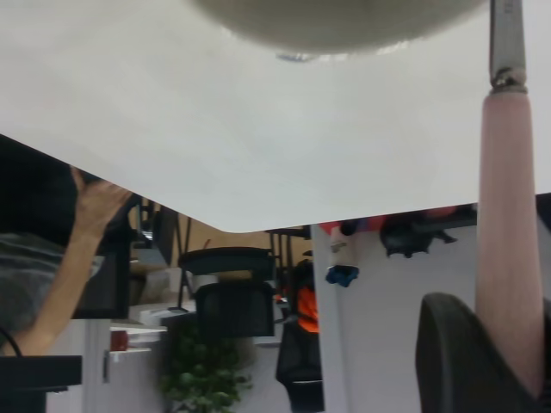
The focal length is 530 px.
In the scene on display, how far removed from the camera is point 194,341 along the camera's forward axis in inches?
196.29

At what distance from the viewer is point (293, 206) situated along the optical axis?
1.883 ft

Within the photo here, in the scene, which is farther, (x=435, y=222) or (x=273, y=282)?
(x=273, y=282)

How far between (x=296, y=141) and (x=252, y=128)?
0.042m

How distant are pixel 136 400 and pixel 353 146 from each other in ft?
15.466

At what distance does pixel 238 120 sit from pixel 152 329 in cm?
222.0

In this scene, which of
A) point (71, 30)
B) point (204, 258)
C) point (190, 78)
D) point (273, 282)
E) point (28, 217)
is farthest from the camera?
point (273, 282)

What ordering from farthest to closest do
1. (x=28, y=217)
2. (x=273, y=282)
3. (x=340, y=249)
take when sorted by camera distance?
1. (x=273, y=282)
2. (x=340, y=249)
3. (x=28, y=217)

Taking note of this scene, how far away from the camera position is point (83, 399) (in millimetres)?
1720

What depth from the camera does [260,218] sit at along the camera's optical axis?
0.610 m

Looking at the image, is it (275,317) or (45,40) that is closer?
(45,40)

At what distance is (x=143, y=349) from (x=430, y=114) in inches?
184.08

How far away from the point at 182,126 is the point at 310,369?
2.893 m

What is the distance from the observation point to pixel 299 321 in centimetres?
301.5

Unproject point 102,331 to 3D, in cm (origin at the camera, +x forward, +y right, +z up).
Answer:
(179.0, -60.4, -40.2)

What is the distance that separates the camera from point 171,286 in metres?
4.442

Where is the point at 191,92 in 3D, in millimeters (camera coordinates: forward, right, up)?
(349, -59, 80)

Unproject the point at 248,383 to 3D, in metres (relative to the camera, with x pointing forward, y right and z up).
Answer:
(4.773, -0.296, -1.542)

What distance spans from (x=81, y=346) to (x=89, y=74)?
156.3cm

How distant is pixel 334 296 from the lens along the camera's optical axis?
1427 mm

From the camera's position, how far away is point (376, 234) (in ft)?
4.549

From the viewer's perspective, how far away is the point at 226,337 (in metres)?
2.830
